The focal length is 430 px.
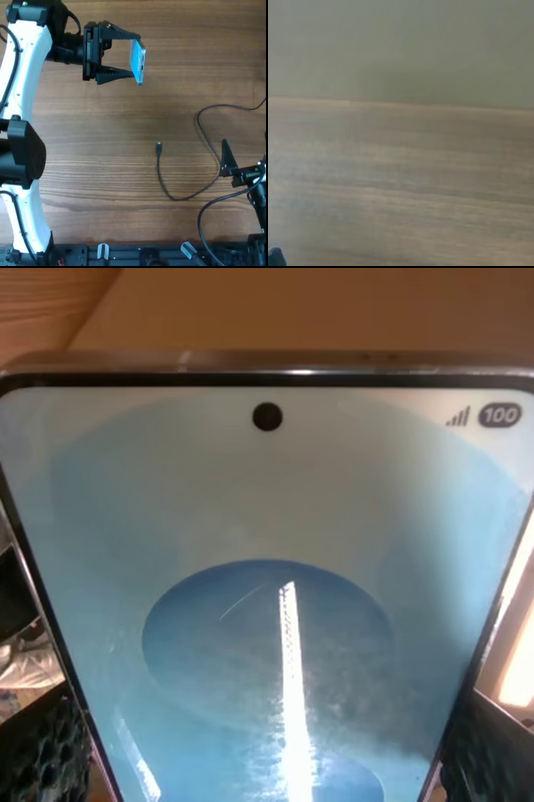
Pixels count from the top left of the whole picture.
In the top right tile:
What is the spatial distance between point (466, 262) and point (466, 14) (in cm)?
36.8

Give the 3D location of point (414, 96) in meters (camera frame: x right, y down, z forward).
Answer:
(0.025, -0.058, 0.692)

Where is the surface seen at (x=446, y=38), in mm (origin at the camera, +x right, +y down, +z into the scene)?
(68, -139, 628)

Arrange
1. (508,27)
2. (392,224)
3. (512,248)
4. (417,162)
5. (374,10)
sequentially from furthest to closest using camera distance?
(374,10)
(508,27)
(417,162)
(392,224)
(512,248)

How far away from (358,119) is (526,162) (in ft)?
0.913

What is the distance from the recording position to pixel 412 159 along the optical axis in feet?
1.750

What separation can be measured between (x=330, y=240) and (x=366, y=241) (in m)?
0.033

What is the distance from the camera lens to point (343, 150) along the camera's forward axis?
57.9cm

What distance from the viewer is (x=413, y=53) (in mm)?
659

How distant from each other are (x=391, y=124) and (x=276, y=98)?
255mm

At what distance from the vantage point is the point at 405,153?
553 millimetres

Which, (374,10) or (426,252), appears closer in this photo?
(426,252)

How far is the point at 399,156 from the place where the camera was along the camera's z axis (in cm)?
54.8

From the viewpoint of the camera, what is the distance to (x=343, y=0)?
663 mm

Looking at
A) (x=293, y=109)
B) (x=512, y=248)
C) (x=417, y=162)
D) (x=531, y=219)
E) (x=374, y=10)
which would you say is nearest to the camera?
(x=512, y=248)

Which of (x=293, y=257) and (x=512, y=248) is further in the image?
(x=293, y=257)

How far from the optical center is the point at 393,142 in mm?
580

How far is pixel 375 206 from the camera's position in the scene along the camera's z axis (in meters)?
0.458

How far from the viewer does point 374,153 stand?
0.565m

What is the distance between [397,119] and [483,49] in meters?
0.163

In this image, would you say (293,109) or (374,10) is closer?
(374,10)

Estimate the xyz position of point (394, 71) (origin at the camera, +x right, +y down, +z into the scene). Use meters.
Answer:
(-0.006, -0.096, 0.685)

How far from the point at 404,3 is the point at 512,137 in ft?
0.826
